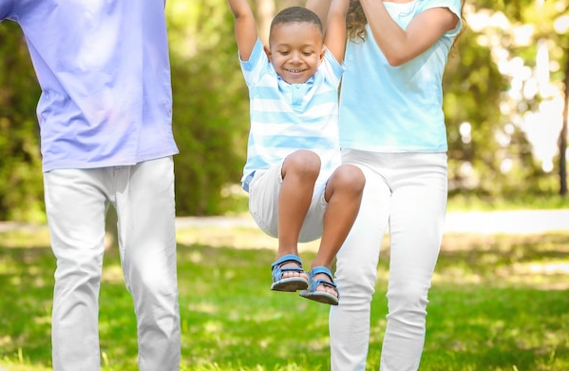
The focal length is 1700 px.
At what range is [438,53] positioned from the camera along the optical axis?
22.1ft

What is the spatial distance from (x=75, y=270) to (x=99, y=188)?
36cm

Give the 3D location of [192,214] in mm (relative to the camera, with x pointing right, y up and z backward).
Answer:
(-1773, -557, -32751)

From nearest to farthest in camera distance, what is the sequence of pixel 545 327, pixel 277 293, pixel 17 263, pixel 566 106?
pixel 545 327
pixel 277 293
pixel 17 263
pixel 566 106

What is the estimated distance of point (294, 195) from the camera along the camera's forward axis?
6076mm

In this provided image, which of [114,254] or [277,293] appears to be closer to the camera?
[277,293]

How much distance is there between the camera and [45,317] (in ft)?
46.1

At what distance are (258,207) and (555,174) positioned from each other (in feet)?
111

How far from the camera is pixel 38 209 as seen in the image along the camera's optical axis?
3158 cm

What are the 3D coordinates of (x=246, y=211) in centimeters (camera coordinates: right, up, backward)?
(-79, -54, -3522)

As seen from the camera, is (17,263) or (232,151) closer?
(17,263)

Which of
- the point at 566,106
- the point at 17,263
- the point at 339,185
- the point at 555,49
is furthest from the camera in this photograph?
the point at 555,49

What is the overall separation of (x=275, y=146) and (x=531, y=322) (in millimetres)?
6969

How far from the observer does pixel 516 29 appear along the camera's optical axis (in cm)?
3755

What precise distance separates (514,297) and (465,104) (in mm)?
18480

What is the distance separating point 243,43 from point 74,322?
1.28m

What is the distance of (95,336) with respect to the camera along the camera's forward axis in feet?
20.5

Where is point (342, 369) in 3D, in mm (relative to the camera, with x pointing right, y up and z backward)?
(216, -686, -6355)

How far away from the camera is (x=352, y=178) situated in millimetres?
6076

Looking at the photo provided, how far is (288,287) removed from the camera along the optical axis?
5836 millimetres

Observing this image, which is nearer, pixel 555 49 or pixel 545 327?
pixel 545 327

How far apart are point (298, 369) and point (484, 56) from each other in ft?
47.9

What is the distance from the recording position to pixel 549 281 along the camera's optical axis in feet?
58.2
